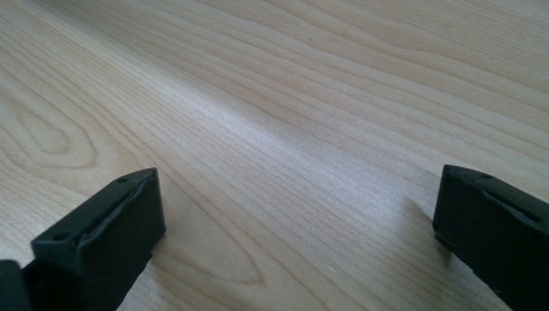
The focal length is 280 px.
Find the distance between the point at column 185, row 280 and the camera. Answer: 9.6 cm
